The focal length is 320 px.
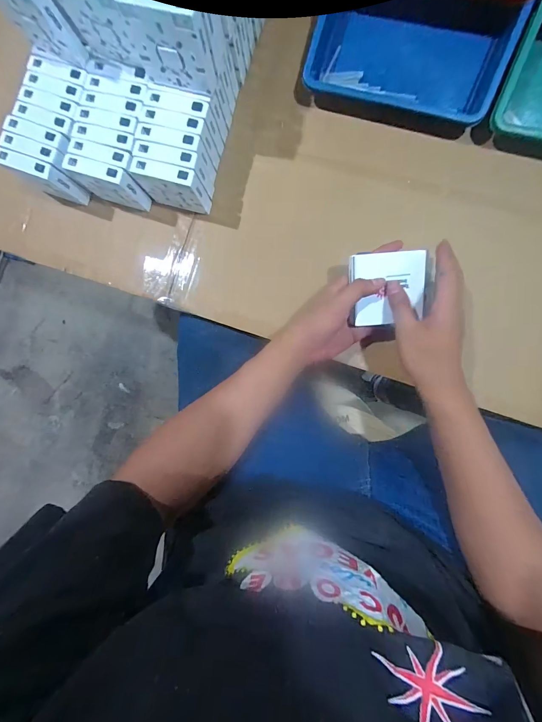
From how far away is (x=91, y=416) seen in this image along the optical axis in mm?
1279

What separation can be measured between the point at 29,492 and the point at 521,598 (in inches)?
64.47

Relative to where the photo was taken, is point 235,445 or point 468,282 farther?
point 468,282

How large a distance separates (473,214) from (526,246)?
0.08m

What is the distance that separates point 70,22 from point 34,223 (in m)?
0.27

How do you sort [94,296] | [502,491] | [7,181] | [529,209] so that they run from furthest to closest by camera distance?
[94,296] > [7,181] > [529,209] > [502,491]

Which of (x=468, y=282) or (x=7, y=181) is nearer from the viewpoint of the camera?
(x=468, y=282)

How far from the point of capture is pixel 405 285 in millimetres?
389

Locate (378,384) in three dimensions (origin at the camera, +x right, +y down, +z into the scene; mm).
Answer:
(296, 62, 907)

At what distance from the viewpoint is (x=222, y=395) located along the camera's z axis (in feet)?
1.31

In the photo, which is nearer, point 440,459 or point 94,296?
point 440,459

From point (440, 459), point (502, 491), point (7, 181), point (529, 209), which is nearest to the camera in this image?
point (502, 491)

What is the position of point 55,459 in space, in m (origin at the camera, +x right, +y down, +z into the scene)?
(-0.894, 0.407, 1.313)

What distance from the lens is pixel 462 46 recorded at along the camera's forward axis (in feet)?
1.32

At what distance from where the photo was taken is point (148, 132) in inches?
15.23

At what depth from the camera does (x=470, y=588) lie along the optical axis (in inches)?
14.03

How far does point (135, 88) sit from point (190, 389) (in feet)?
1.33

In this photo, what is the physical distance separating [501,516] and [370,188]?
1.431ft

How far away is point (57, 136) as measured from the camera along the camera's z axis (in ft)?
1.30

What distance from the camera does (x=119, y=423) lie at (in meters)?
1.28

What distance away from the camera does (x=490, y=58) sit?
1.297ft

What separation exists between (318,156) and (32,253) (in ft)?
1.58

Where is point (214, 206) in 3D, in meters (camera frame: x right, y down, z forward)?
(-0.085, -0.232, 0.464)
